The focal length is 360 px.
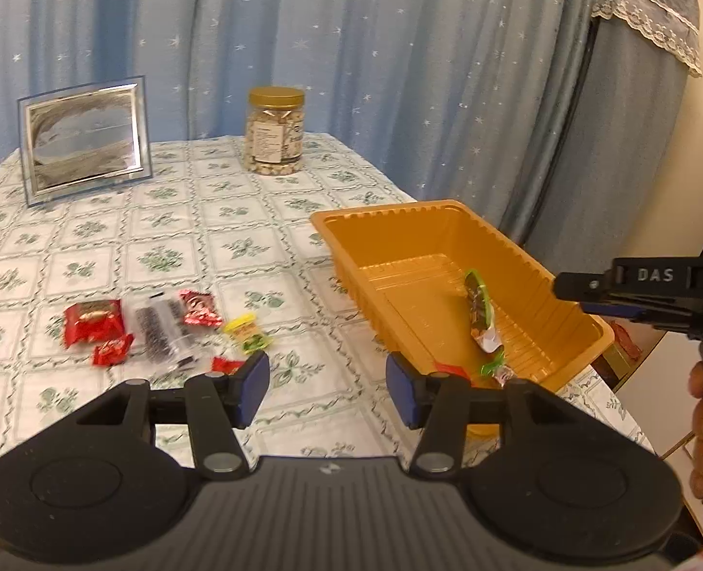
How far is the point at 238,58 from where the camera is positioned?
27.21 inches

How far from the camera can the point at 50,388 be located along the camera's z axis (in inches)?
8.52

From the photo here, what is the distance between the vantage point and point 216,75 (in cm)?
66.3

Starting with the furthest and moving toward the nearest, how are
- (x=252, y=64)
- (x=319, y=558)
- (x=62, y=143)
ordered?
(x=252, y=64)
(x=62, y=143)
(x=319, y=558)

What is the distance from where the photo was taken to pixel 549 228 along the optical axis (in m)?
1.199

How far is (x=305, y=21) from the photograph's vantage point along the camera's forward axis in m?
0.649

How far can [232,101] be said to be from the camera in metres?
0.740

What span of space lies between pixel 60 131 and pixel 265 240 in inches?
14.89

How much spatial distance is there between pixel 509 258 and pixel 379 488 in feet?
1.257

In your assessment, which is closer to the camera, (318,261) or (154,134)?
(318,261)

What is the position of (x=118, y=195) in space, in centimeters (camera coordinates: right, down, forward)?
(-35.0, -13.5, 45.5)

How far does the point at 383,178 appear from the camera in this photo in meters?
0.633

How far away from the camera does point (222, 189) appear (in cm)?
51.6

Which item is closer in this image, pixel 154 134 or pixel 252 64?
pixel 154 134

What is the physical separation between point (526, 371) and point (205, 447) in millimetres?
343

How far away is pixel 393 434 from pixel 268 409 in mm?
96

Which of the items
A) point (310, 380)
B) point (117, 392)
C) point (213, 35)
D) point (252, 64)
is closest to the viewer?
point (117, 392)

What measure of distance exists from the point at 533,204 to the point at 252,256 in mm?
1223

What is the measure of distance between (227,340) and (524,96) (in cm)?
123.8

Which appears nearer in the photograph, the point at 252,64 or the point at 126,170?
the point at 126,170

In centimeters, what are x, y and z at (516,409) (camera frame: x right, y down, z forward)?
(4.1, 3.1, 8.0)

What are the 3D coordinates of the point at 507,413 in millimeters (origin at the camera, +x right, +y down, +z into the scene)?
(40, 33, 83)

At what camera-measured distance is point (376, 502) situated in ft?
0.172
